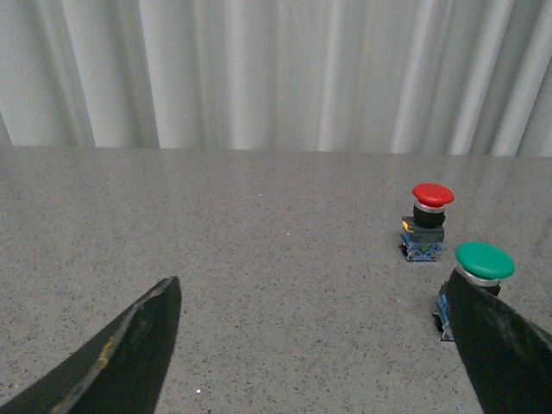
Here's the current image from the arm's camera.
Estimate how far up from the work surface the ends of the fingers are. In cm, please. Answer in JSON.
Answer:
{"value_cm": 15.2}
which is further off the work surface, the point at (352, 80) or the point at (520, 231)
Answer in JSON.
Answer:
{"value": "point at (352, 80)"}
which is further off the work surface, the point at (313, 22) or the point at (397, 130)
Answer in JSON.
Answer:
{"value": "point at (313, 22)"}
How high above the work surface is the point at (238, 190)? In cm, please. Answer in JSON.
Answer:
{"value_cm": 0.0}
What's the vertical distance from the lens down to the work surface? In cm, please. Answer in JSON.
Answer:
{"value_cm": 22.1}
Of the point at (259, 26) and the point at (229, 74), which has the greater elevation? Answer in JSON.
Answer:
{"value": "point at (259, 26)"}
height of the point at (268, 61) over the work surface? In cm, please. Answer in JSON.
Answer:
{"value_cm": 15.8}
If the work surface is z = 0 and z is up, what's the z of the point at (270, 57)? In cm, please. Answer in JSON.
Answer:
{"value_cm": 16.5}
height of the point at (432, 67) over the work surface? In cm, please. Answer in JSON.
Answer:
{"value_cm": 15.3}
